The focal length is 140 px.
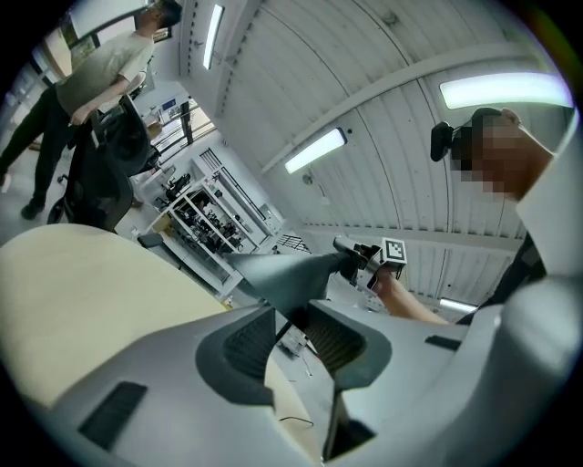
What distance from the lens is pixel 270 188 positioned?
3.628 meters

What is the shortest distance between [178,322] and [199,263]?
3013 mm

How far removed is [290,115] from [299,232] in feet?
10.186

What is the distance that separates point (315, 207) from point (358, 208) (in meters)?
1.097

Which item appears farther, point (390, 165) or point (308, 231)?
point (308, 231)

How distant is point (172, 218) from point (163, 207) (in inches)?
64.79

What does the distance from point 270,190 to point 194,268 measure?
264.3 centimetres

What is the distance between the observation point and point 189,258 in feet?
8.219

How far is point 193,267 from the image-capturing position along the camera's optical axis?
94.81 inches

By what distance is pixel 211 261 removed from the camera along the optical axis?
3.480m

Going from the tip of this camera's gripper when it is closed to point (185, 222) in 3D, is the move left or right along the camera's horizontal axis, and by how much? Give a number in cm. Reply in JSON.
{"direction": "left", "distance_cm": 211.9}

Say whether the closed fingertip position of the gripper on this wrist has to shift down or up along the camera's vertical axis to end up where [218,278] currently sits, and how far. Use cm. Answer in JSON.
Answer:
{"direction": "down", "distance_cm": 107.9}

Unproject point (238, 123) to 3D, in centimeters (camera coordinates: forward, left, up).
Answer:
(254.3, 121.1, 251.2)

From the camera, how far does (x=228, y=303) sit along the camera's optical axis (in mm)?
1998

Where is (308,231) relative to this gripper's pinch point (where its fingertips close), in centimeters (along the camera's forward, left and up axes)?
(381.6, -48.1, 11.8)

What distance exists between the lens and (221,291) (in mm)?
2780

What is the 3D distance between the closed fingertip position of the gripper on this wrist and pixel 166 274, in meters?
0.740

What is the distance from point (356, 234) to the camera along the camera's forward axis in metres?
2.572

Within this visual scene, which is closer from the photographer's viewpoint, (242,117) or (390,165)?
(390,165)

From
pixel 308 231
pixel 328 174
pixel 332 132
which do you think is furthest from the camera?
pixel 308 231

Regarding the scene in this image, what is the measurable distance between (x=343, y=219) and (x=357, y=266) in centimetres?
272.0

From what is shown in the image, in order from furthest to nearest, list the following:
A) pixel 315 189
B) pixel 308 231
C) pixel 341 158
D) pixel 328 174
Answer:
pixel 308 231, pixel 315 189, pixel 328 174, pixel 341 158

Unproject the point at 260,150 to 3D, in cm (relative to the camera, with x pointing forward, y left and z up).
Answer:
(287.2, 72.3, 193.6)

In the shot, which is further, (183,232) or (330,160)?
(183,232)

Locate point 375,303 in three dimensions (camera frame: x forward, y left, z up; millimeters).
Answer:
(4874, -3525, -2919)

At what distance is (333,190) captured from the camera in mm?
2425

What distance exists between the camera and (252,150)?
10.062 feet
